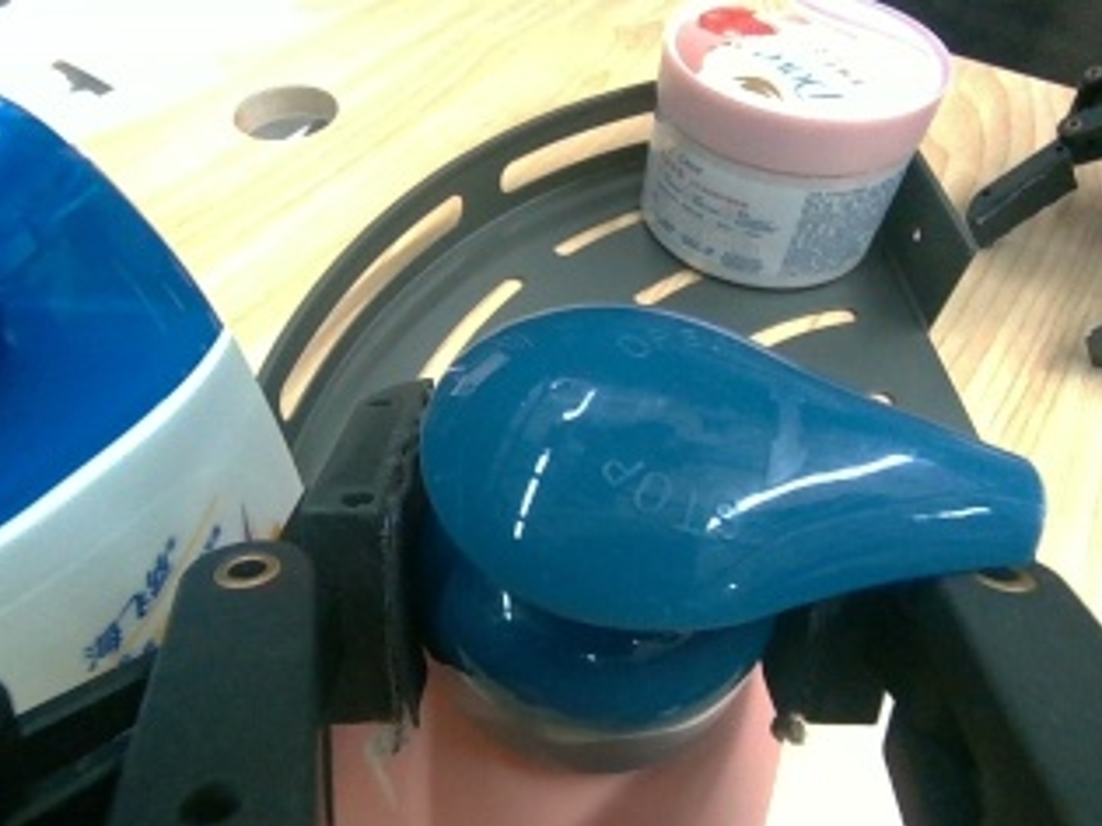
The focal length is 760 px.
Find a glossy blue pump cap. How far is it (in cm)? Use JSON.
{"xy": [673, 488], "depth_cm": 7.1}
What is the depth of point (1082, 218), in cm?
31.9
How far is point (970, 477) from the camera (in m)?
0.07
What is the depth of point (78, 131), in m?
0.35
